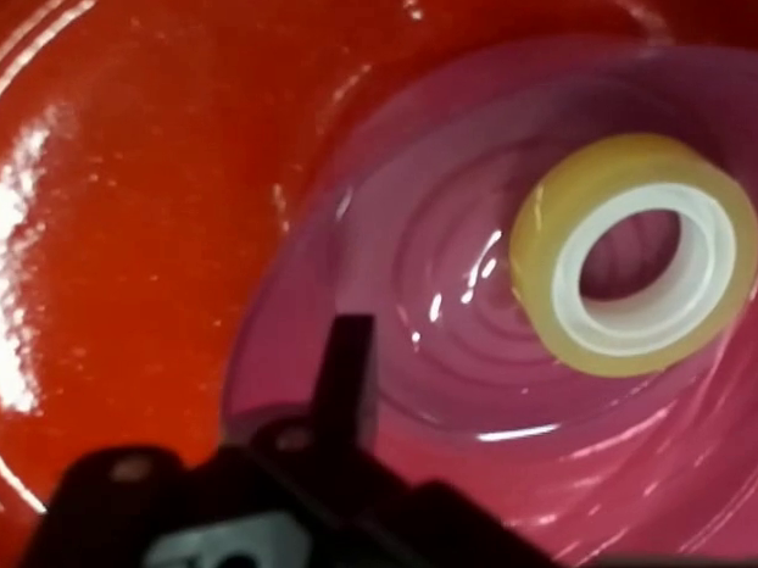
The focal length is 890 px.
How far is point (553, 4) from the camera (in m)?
0.152
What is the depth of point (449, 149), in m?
0.158
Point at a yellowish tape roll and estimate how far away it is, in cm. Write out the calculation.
Location: (617, 338)
Edges: (526, 312), (743, 192)
Apparent size = √((743 - 526)² + (312 - 192)²) = 248 px
Physical size ≈ 4.5 cm
Distance = focal length · physical size / apparent size = 890 · 4.5 / 248 = 16.1 cm
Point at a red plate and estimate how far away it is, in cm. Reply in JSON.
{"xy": [48, 27], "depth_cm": 14.0}
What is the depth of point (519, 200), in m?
0.165
